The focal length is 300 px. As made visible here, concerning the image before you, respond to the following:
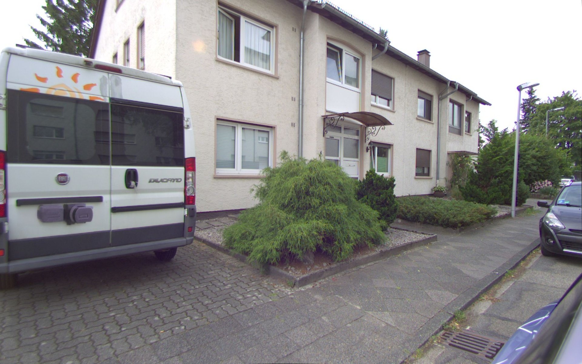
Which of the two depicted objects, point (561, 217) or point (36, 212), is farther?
point (561, 217)

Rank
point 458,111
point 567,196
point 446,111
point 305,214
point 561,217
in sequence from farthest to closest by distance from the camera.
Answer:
point 458,111 → point 446,111 → point 567,196 → point 561,217 → point 305,214

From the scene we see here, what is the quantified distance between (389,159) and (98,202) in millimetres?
11814

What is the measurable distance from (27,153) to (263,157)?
5.96 metres

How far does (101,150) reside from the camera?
10.7ft

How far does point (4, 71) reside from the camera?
2.81 meters

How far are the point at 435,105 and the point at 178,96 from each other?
15.2 m

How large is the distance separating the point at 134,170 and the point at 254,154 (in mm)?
4983

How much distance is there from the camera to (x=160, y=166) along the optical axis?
12.2 ft

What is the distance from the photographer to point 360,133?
10389mm

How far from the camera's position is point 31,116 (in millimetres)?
2880

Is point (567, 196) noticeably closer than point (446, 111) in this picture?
Yes

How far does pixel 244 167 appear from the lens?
8.13 meters

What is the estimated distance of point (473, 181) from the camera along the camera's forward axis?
1288 centimetres

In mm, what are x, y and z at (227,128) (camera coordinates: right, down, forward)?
(-1557, -1242, 7809)

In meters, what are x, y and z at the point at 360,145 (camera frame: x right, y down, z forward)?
(2.53, -1.11, 10.40)

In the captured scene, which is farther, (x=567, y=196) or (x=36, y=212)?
(x=567, y=196)

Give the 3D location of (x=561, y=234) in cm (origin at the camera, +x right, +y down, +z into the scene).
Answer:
(491, 96, 539)

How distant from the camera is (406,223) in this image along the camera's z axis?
8142 millimetres

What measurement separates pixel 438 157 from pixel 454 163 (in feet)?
2.76

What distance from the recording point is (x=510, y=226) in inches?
337

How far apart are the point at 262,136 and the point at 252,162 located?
0.78 m

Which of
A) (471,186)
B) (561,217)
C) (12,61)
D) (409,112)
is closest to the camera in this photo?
(12,61)
